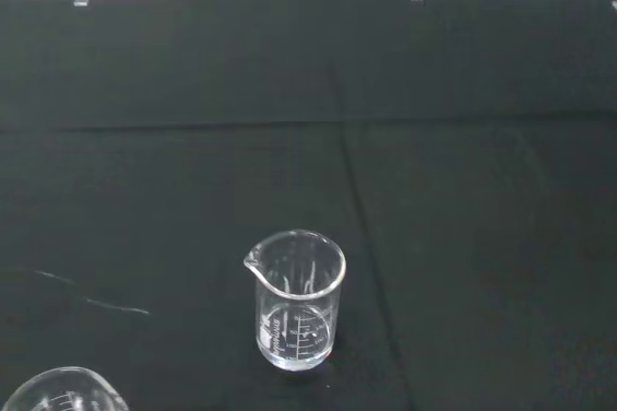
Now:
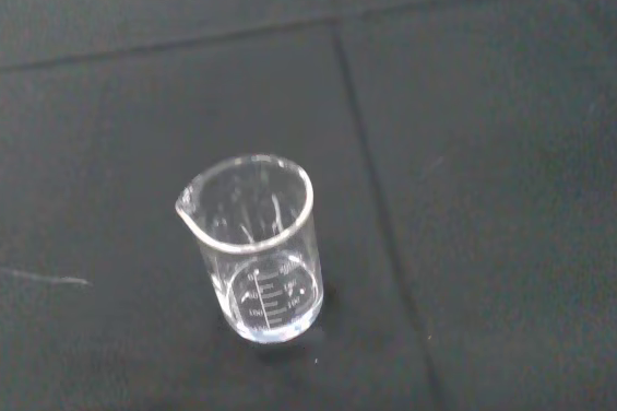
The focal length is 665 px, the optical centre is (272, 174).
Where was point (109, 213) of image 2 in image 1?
[164, 259]
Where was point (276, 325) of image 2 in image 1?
[304, 356]
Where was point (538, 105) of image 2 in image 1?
[494, 212]
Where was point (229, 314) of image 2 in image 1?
[267, 345]
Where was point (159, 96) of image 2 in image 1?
[200, 168]
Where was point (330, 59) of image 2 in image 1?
[337, 155]
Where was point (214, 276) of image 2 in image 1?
[262, 314]
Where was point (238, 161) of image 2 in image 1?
[292, 233]
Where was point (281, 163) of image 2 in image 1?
[324, 239]
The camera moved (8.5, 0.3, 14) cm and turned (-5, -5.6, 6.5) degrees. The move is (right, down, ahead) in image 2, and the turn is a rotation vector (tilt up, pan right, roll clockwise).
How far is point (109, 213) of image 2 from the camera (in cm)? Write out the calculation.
Match in image 1: (164, 259)
Lens distortion: small
Without the rotation = (164, 259) rotated by (5, 5.6, -6.5) degrees = (237, 208)
Disparity in x = 237 - 109 = 128 px
Pixels from centre = 237 - 272 = -35 px
Depth = (focal length * move right - pixels from centre * move ahead) / disparity = (665 * 8.5 - (-35) * 14) / 128 = (5652.5 - (-490)) / 128 = 6142.5 / 128 = 48.0 cm
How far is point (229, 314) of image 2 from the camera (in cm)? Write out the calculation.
Match in image 1: (267, 345)
Lens distortion: small
Without the rotation = (267, 345) rotated by (5, 5.6, -6.5) degrees = (347, 281)
Disparity in x = 347 - 229 = 118 px
Pixels from centre = 347 - 272 = 75 px
Depth = (focal length * move right - pixels from centre * move ahead) / disparity = (665 * 8.5 - 75 * 14) / 118 = (5652.5 - 1050) / 118 = 4602.5 / 118 = 39.0 cm
